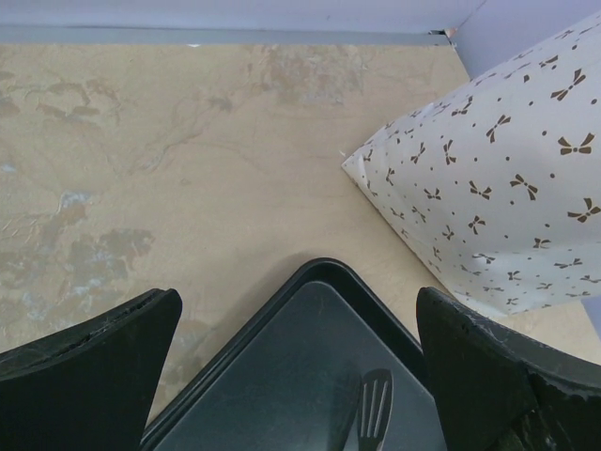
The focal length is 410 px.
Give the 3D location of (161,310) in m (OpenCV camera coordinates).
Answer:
(-0.046, 0.028, 0.135)

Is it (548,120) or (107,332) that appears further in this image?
(548,120)

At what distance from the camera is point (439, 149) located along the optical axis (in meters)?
0.289

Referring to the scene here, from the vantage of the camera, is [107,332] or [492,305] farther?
[492,305]

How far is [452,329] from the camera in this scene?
0.368 feet

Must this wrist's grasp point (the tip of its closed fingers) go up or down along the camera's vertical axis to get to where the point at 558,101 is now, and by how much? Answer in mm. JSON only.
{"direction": "up", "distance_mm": 90}

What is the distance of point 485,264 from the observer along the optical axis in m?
0.312

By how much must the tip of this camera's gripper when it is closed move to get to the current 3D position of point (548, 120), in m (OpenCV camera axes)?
(0.133, -0.080, 0.059)

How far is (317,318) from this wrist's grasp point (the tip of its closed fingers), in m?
0.222

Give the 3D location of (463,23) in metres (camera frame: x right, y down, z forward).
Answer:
(0.259, -0.319, 0.631)

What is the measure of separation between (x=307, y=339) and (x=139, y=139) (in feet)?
0.734

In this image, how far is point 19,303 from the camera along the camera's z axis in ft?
0.898

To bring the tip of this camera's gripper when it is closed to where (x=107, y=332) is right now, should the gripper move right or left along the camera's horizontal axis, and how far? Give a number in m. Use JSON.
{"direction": "left", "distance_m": 0.046}

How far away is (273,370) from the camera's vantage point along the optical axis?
1.081 feet

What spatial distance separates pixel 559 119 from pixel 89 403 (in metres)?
0.231

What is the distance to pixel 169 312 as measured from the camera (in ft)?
0.470

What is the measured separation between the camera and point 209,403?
0.302 meters

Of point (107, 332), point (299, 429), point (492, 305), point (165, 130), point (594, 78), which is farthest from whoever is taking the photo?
point (492, 305)

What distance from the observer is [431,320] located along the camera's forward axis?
5.15 inches

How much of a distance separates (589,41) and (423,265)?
271mm

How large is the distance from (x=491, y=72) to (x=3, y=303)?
0.365m

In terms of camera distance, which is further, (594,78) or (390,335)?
(390,335)

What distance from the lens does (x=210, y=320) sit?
1.057 ft

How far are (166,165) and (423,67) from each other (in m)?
0.391

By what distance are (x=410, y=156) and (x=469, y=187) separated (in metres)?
0.065

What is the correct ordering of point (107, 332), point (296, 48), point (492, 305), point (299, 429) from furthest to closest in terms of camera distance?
point (296, 48), point (492, 305), point (299, 429), point (107, 332)

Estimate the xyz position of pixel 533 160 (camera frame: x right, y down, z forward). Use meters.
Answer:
(0.128, -0.036, 0.216)
